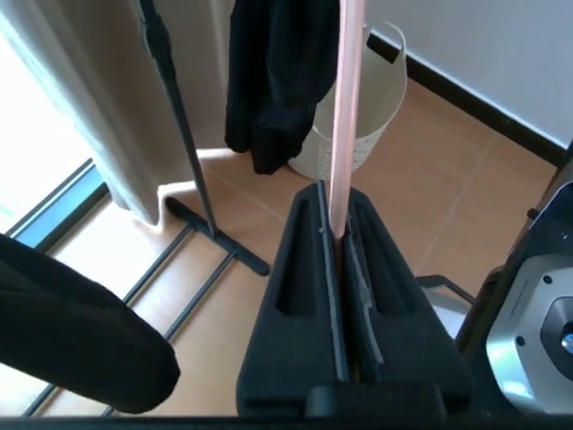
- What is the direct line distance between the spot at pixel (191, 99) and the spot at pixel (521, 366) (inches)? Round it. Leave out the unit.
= 38
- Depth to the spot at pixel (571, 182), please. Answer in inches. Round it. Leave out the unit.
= 14
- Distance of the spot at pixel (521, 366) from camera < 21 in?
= yes
